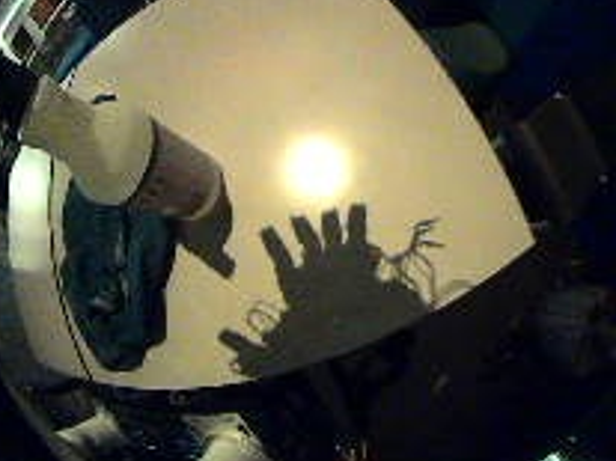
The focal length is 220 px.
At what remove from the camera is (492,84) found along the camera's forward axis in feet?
2.123

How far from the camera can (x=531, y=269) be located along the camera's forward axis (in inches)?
37.03

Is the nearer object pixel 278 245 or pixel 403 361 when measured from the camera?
pixel 278 245

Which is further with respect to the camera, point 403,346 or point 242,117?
point 403,346

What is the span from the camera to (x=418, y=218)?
221mm

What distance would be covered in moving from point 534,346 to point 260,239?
162.9 centimetres

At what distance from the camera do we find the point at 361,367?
3.193 feet

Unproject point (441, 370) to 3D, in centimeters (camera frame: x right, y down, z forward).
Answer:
(69.1, 83.6, 103.0)

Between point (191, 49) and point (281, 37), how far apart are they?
0.547ft

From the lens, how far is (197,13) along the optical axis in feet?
0.994

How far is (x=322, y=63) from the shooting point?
248 millimetres

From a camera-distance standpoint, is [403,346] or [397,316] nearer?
[397,316]

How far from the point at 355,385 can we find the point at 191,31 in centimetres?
136.0

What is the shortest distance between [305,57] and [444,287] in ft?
1.124

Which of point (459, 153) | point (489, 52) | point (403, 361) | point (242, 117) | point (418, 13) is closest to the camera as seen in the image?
point (459, 153)

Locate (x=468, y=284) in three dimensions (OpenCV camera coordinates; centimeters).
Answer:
(17.5, 6.9, 21.0)

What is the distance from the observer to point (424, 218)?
220 mm

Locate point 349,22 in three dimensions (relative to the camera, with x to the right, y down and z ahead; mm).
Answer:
(46, -315, 246)

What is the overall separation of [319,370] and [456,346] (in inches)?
29.83

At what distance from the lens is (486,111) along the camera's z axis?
0.890 meters

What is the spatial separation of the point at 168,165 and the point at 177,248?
13.3 centimetres

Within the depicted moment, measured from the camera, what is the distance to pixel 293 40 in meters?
0.258

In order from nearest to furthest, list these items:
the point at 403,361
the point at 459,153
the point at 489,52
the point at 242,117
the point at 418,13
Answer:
the point at 459,153 → the point at 242,117 → the point at 489,52 → the point at 418,13 → the point at 403,361
